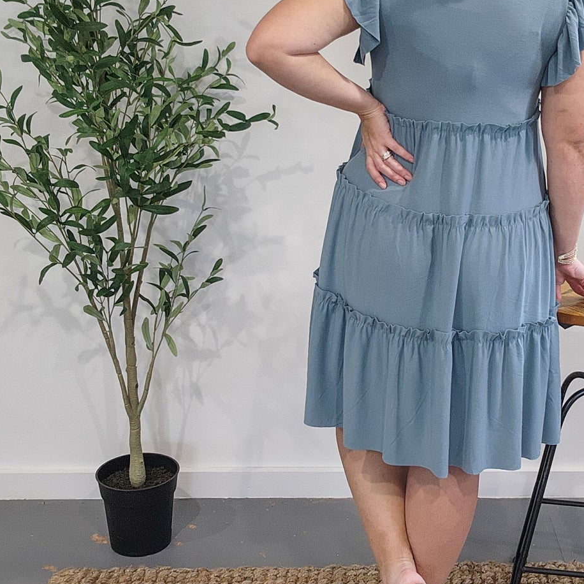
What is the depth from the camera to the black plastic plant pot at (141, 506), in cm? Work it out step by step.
Opposite edges: (143, 453), (143, 555)
Physical span across the view ≈ 25.6 cm
Span in pixels = 555 - 453 = 102 px
Focal length ≈ 950 px
Depth = focal length * physical span / span in pixels = 950 * 25.6 / 102 = 238.4 cm
